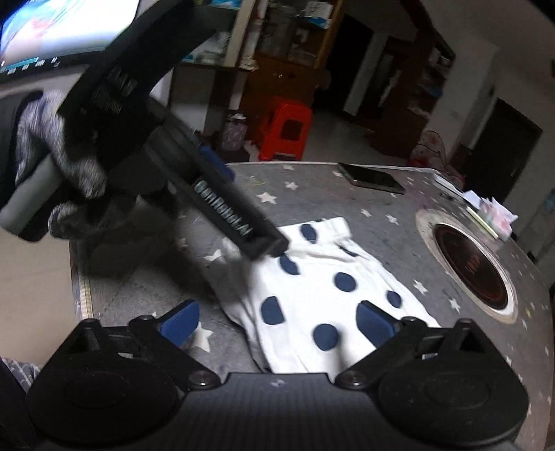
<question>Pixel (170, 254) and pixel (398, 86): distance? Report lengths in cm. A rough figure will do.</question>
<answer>404 centimeters.</answer>
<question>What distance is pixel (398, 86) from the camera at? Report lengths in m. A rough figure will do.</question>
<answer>2.98 meters.</answer>
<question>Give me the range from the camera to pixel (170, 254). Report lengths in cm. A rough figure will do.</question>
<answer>22 centimeters.</answer>
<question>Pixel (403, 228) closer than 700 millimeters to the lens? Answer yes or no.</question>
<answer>Yes.</answer>
